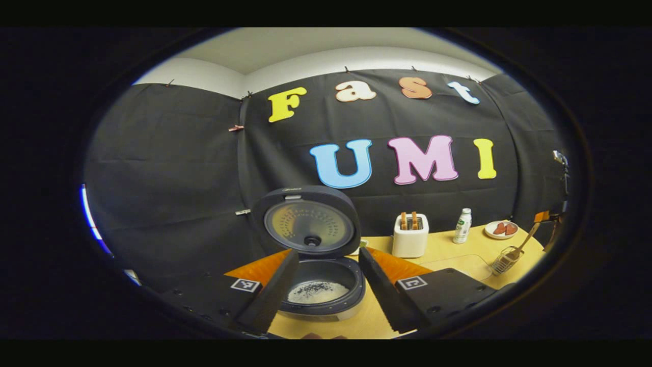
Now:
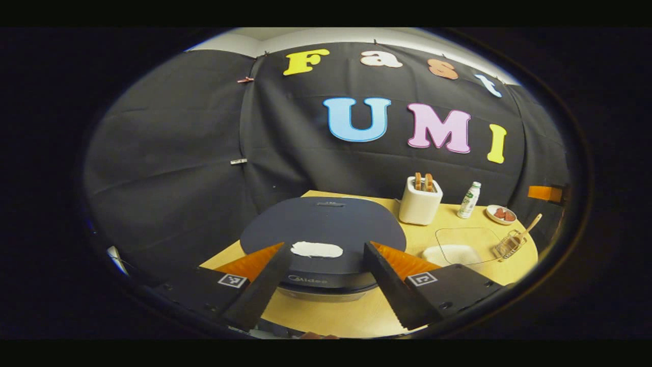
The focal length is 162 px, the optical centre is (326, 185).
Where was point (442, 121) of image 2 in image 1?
[424, 152]
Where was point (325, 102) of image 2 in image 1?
[311, 150]
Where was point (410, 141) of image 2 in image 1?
[397, 180]
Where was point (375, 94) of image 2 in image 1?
[355, 135]
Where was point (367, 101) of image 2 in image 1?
[348, 144]
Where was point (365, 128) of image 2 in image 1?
[352, 173]
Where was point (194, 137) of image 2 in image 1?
[199, 190]
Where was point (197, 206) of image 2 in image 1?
[208, 251]
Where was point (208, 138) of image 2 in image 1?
[212, 191]
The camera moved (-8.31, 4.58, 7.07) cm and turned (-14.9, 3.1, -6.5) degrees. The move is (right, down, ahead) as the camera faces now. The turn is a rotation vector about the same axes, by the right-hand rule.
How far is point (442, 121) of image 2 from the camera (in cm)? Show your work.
In image 1: (424, 152)
Lens distortion: too large to triangulate
Estimated depth: about 61.1 cm
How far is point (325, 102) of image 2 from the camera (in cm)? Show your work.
In image 1: (311, 150)
Lens distortion: too large to triangulate
Estimated depth: about 74.4 cm
